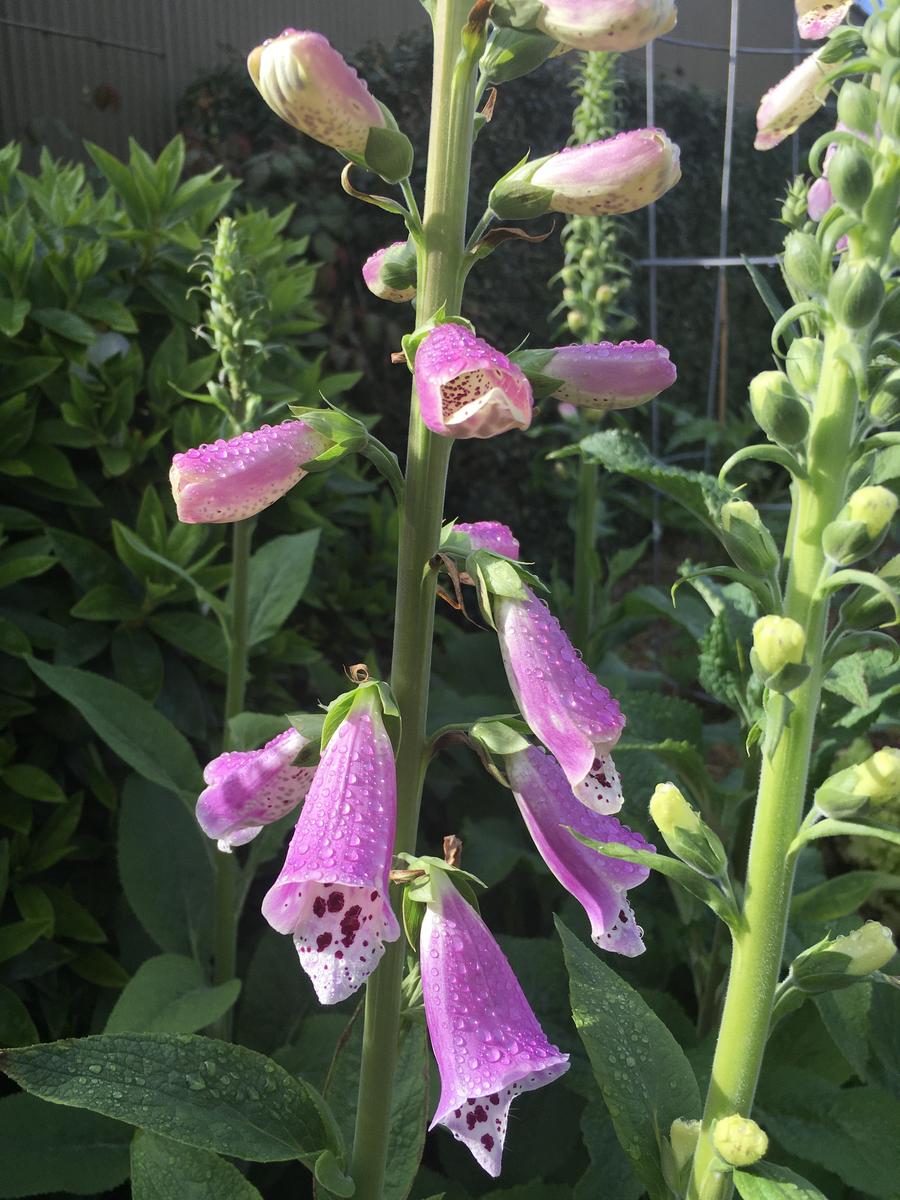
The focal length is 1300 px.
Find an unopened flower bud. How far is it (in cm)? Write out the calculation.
Location: (687, 832)
Endpoints: (656, 785), (718, 875)
Apparent size = √((718 - 656)² + (875 - 785)²) = 109 px
Real size ≈ 1.9 cm
Depth = focal length × real size / apparent size = 1300 × 1.9 / 109 = 22.7 cm
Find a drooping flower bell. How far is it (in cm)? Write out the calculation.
Location: (342, 858)
Endpoints: (323, 1002), (366, 688)
Apparent size = √((366 - 323)² + (1002 - 688)²) = 317 px
Real size ≈ 4.9 cm
Depth = focal length × real size / apparent size = 1300 × 4.9 / 317 = 20.1 cm
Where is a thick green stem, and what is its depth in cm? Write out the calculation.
Location: (231, 709)
Endpoints: (220, 1037), (241, 522)
Apparent size = √((241 - 220)² + (1037 - 522)²) = 515 px
Real size ≈ 12.9 cm
Depth = focal length × real size / apparent size = 1300 × 12.9 / 515 = 32.6 cm
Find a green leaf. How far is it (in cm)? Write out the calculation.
Location: (165, 869)
Endpoints: (136, 775), (201, 960)
Apparent size = √((201 - 136)² + (960 - 775)²) = 196 px
Real size ≈ 5.2 cm
Depth = focal length × real size / apparent size = 1300 × 5.2 / 196 = 34.5 cm
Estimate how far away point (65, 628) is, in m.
0.345
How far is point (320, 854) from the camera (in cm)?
19.5
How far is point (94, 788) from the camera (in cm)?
34.9
